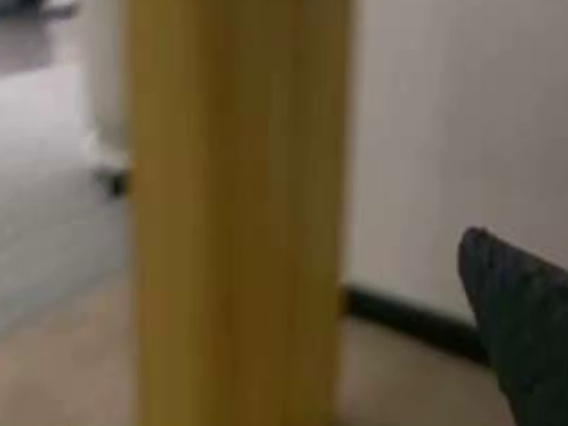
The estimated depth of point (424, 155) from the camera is 114.1 centimeters.
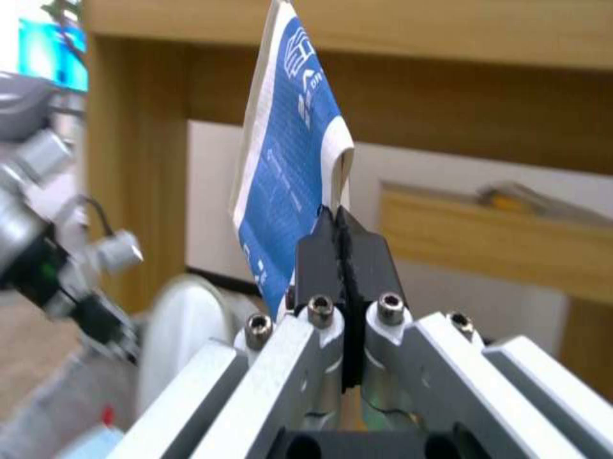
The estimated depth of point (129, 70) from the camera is 80.0 centimeters.
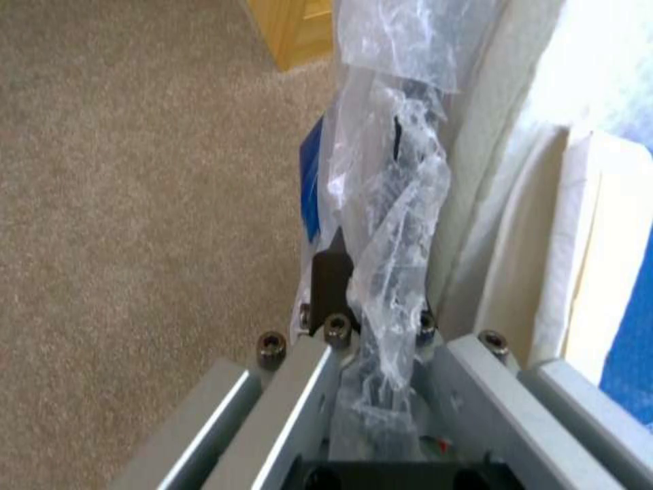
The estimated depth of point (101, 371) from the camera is 38.1 centimeters.
